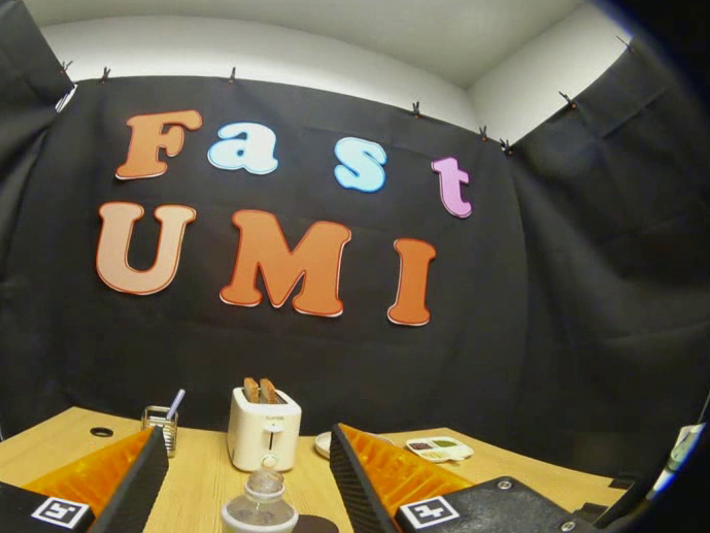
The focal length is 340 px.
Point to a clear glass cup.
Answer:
(160, 420)

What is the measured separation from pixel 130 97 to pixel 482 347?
1596 millimetres

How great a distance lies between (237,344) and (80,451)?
473mm

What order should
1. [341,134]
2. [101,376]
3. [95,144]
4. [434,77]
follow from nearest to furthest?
[101,376] → [95,144] → [341,134] → [434,77]

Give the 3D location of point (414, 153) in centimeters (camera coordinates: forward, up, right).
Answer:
(119.5, 47.8, 24.7)

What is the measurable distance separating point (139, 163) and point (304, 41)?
77.02 inches

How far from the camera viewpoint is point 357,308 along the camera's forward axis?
35.84 inches

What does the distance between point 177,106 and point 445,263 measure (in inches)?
42.64

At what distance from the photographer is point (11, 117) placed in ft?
1.68

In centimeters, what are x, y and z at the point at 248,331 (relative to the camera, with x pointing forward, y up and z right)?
(78.6, -18.4, -25.7)

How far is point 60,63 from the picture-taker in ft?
2.20

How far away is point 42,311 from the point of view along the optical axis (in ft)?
1.93

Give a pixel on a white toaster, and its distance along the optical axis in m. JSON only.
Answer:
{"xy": [263, 430], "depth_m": 0.479}

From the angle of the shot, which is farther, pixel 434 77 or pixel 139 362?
pixel 434 77

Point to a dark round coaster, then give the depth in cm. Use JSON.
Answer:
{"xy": [311, 529], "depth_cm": 30.9}

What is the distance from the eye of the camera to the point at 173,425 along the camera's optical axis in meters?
0.49

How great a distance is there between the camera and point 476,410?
1003 millimetres

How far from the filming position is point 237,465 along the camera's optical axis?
1.503 feet

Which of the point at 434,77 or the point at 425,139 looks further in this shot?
the point at 434,77

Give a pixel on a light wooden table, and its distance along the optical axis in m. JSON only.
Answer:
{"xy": [193, 481], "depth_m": 0.380}

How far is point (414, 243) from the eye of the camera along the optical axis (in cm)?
104.2
